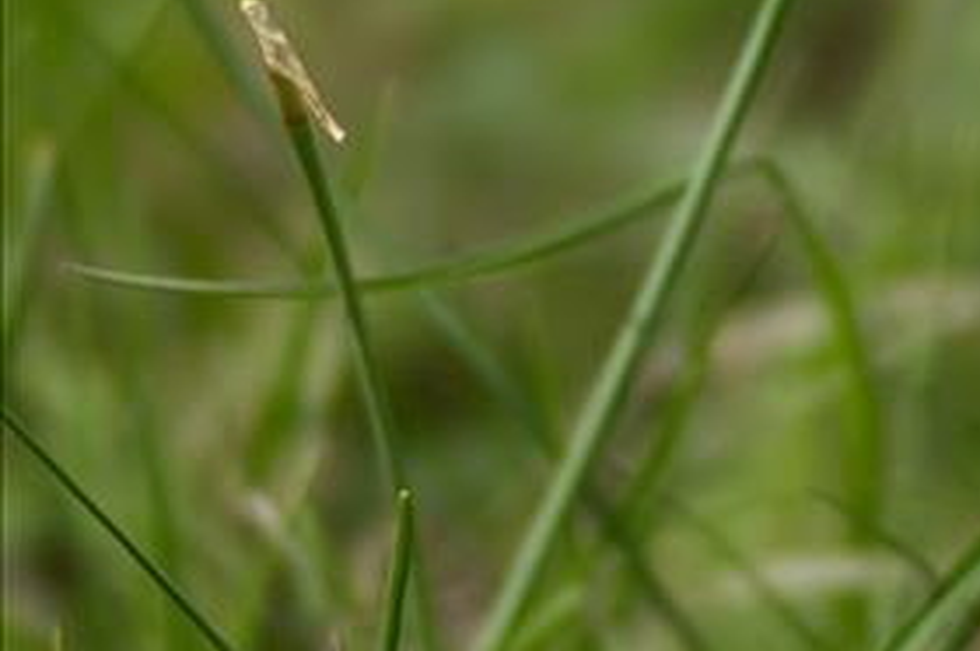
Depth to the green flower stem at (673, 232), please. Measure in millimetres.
434 millimeters

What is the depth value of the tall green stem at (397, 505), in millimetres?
404 millimeters

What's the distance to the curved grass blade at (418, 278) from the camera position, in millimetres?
448 millimeters

